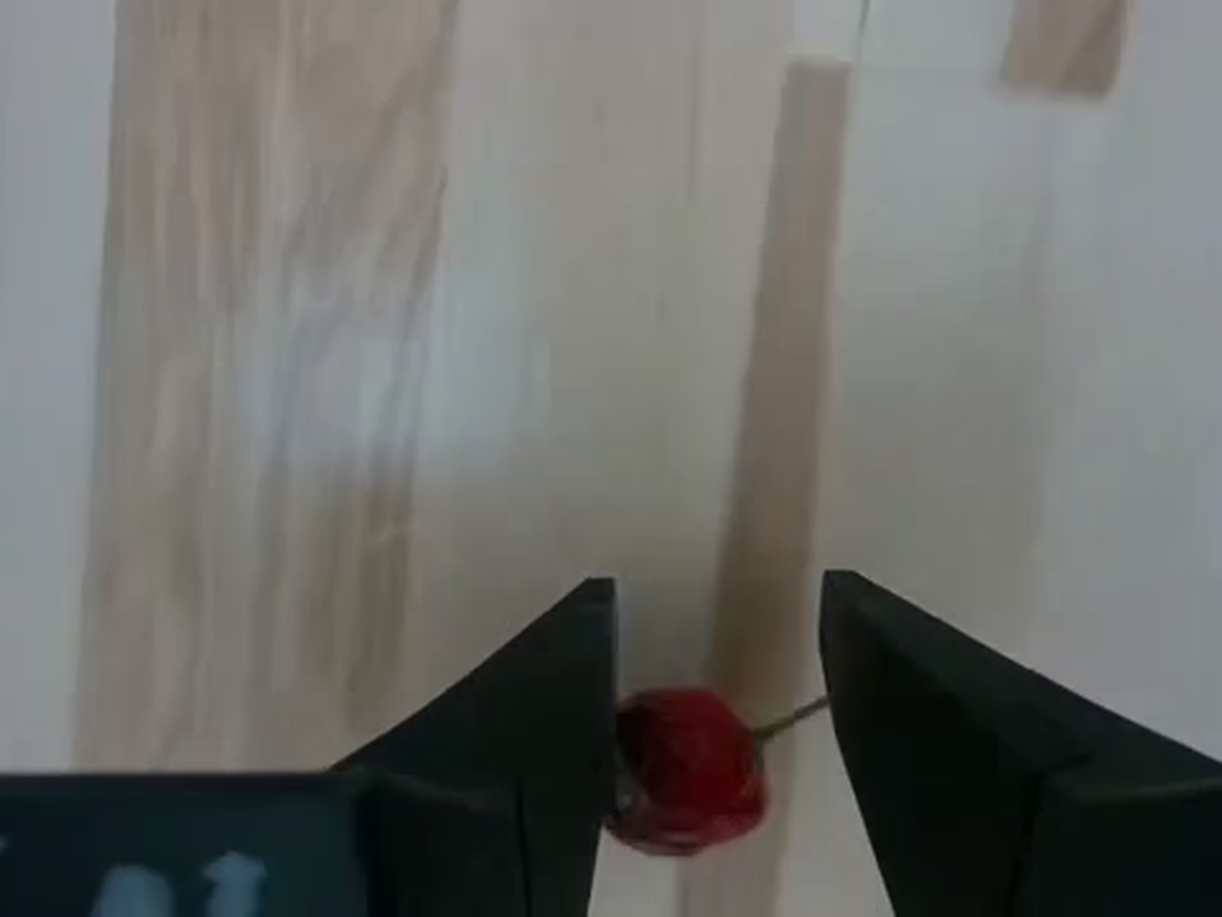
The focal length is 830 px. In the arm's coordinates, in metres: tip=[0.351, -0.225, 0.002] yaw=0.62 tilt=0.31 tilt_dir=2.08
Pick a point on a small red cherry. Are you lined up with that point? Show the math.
Small red cherry: at (691, 760)
Spot straight below the gripper: (710, 600)
Gap right in the picture ≈ -0.004 m
Gap up in the picture ≈ -0.017 m
Picture right, in the arm's axes = (cos(yaw), sin(yaw)) = (cos(0.62), sin(0.62)) = (0.814, 0.581)
Picture up, in the arm's axes = (-sin(yaw), cos(yaw)) = (-0.581, 0.814)
Move = gap right · picture right + gap up · picture up = -0.004 · (0.814, 0.581) + (-0.017) · (-0.581, 0.814) = (0.007, -0.016) m
Goal = tip + move = (0.351, -0.225) + (0.007, -0.016) = (0.358, -0.241) m
Length of the move = √(0.007² + (-0.016)²) = 0.017 m
Lined up (within 0.02 m)? 0.017 < 0.02, so yes
